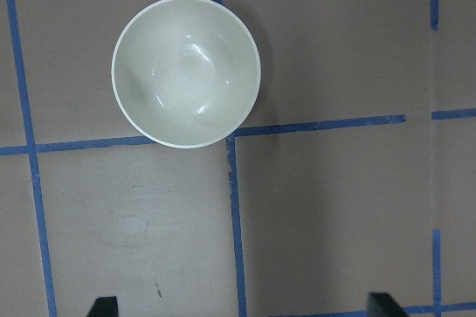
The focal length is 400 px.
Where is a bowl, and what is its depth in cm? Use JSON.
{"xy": [185, 65], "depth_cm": 48.0}
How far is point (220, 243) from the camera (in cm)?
50.0
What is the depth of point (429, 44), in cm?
46.2
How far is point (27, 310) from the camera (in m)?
0.52
